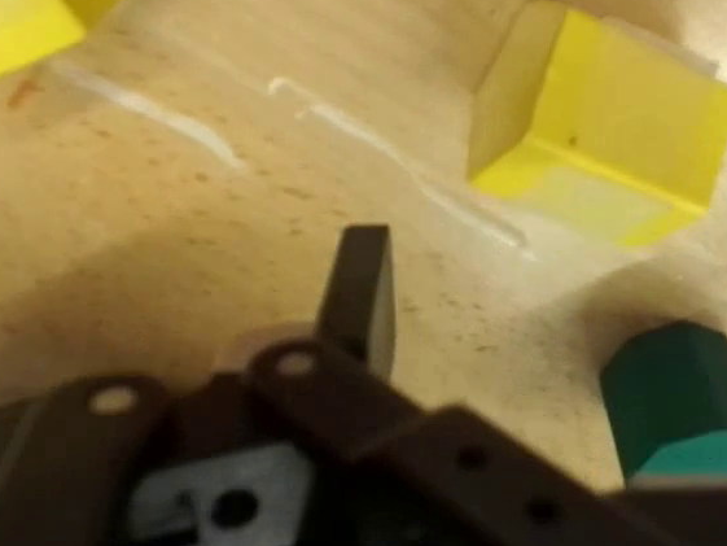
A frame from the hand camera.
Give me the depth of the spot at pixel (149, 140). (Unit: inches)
I'd estimate 8.5 inches.
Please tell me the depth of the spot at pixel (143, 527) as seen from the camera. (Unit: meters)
About 0.097 meters.
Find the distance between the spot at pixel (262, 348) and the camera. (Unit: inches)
Approximately 4.7 inches.
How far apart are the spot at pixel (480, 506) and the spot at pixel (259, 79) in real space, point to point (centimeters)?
It comes to 14.2 centimeters.
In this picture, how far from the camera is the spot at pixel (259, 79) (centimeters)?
20.7 centimeters.
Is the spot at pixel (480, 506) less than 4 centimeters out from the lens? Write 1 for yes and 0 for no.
0
